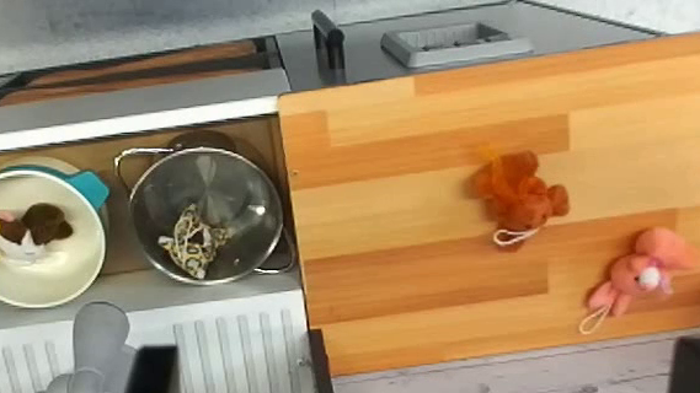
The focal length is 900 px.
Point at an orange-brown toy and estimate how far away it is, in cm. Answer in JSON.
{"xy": [517, 193], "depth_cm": 67.0}
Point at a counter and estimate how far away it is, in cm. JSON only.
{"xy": [405, 307], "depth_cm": 73.9}
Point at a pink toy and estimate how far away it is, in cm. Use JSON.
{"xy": [642, 272], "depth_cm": 70.9}
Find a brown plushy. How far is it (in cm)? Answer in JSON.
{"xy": [46, 222], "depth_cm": 78.4}
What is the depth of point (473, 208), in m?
0.708
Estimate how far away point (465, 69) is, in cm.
67.7
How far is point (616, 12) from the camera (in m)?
1.244
